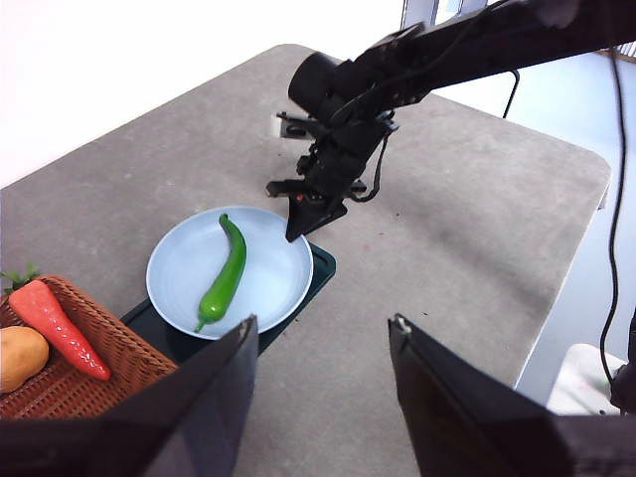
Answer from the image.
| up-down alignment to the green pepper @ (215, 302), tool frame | down by 19 cm |
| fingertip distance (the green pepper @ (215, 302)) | 44 cm |
